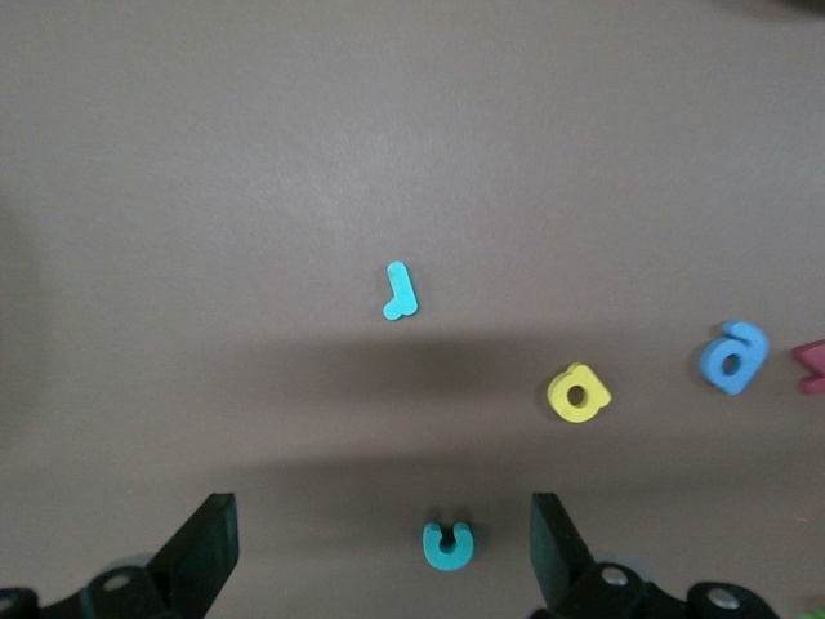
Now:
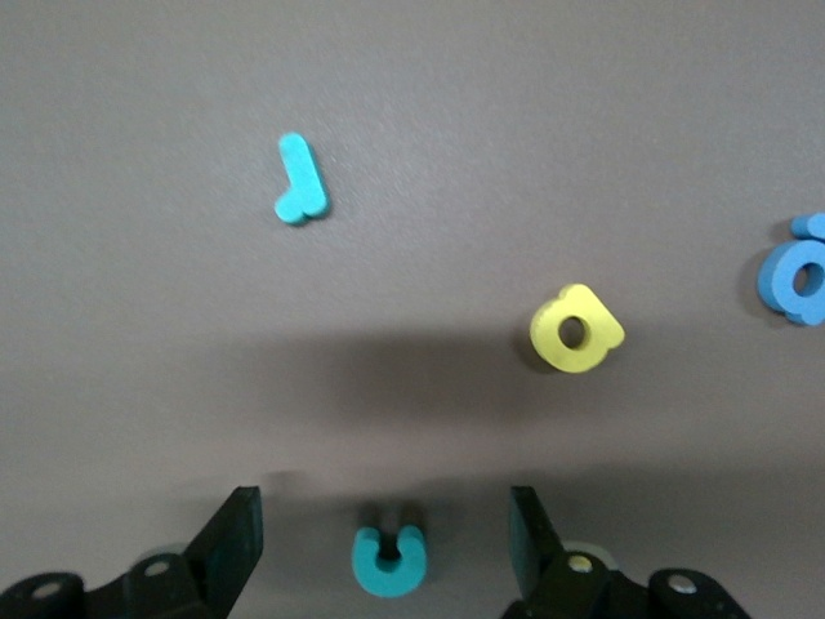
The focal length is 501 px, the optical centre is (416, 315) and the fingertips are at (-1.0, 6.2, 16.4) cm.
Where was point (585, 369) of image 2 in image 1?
[584, 420]
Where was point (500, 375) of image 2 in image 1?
[526, 422]
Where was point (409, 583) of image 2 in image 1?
[460, 561]
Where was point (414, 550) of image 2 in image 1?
[465, 538]
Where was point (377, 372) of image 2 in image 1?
[444, 417]
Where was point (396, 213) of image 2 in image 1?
[463, 314]
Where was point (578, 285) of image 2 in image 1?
[581, 365]
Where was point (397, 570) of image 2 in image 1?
[453, 552]
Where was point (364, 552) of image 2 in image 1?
[430, 539]
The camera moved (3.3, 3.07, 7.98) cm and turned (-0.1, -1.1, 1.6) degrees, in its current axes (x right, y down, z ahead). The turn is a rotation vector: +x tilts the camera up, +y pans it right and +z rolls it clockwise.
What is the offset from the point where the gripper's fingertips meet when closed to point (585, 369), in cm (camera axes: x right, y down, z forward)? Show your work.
Match in image 1: (584, 420)
Lens distortion: small
Corrected for the turn = (584, 420) rotated by (0.1, 1.1, -1.6) degrees = (598, 415)
Shift in y = 415 − 369 = 46 px
Pixels from centre = 415 − 315 = 100 px
Depth = (focal length × move down − pixels from centre × move ahead) / shift = (501 × 3.07 − 100 × 7.98) / 46 = (1538.07 − 798) / 46 = 740.07 / 46 = 16.1 cm
Right of the camera = (x − centre x) × depth / focal length = (585 − 416) × 16.1 / 501 = 5.4 cm
Down from the camera = (y − centre y) × depth / focal length = (369 − 315) × 16.1 / 501 = 1.7 cm
From the fingertips = (right, down, depth) − fingertips = (5.4, 1.7, 16.1) − (-1.0, 6.2, 16.4) = (6.4, -4.5, -0.3) cm
Between the fingers? no
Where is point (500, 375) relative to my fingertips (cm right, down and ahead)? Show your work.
Match in image 1: (526, 422)
Lens distortion: small
Corrected for the turn = (526, 422) rotated by (0.1, 1.1, -1.6) degrees = (539, 418)
Shift in y = 418 − 375 = 43 px
Pixels from centre = 418 − 315 = 103 px
Depth = (focal length × move down − pixels from centre × move ahead) / shift = (501 × 3.07 − 103 × 7.98) / 43 = (1538.07 − 821.94) / 43 = 716.13 / 43 = 16.7 cm
Right of the camera = (x − centre x) × depth / focal length = (500 − 416) × 16.7 / 501 = 2.8 cm
Down from the camera = (y − centre y) × depth / focal length = (375 − 315) × 16.7 / 501 = 2.0 cm
From the fingertips = (right, down, depth) − fingertips = (2.8, 2.0, 16.7) − (-1.0, 6.2, 16.4) = (3.8, -4.2, 0.3) cm
Between the fingers? no
